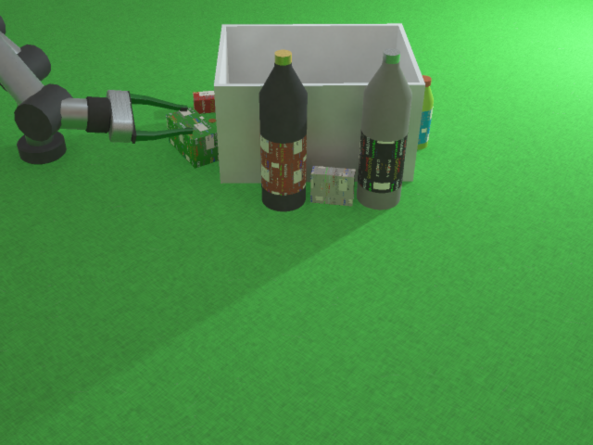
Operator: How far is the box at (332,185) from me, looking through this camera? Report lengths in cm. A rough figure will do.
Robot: 139cm.
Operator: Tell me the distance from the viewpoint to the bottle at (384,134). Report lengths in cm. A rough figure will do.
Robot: 130cm.
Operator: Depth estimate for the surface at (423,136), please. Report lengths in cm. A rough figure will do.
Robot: 156cm.
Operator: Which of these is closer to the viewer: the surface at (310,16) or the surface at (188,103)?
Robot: The surface at (188,103).
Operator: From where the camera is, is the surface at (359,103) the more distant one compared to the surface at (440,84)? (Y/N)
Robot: N.
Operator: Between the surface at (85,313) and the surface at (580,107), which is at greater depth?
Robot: The surface at (580,107).
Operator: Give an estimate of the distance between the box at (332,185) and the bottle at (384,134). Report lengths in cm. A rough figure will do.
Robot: 15cm.
